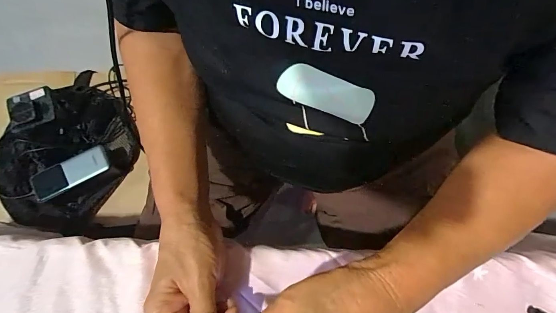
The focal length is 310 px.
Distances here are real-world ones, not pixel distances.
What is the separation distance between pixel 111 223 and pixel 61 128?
0.195 metres

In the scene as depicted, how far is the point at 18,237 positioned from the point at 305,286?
307 mm

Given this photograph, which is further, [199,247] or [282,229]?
[282,229]

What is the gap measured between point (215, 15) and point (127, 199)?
0.431 metres

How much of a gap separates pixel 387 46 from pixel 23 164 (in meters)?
0.616

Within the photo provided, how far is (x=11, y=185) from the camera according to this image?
1.770 ft

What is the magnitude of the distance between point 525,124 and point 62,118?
671mm

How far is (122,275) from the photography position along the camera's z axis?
310 mm

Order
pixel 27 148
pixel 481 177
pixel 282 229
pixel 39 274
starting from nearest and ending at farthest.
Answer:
pixel 481 177
pixel 39 274
pixel 27 148
pixel 282 229

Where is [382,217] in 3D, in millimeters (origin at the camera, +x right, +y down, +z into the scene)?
(155, 90, 457)

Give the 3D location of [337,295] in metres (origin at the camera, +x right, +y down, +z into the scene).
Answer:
(0.041, 0.097, 0.217)

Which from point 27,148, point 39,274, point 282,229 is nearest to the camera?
point 39,274

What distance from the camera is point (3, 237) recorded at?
318mm

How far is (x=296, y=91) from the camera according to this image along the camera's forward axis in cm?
24.9

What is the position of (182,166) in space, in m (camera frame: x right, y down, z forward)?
(-0.094, 0.009, 0.305)

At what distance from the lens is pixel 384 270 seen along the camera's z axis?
0.736 ft

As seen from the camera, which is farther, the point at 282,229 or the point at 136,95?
the point at 282,229

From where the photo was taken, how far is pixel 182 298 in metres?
0.257

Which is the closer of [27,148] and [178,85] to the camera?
[178,85]

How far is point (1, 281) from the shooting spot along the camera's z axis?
0.307 metres

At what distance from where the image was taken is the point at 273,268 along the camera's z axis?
318mm

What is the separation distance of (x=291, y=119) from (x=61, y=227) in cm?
48.3

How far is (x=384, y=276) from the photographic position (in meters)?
0.222
